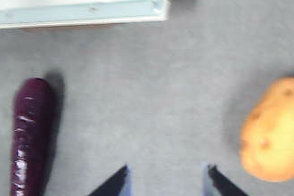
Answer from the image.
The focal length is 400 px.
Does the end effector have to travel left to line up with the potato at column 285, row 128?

no

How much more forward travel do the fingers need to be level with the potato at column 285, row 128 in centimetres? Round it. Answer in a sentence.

Projected onto the approach axis, the distance from the fingertips to the potato at column 285, row 128 comes to 18 centimeters.

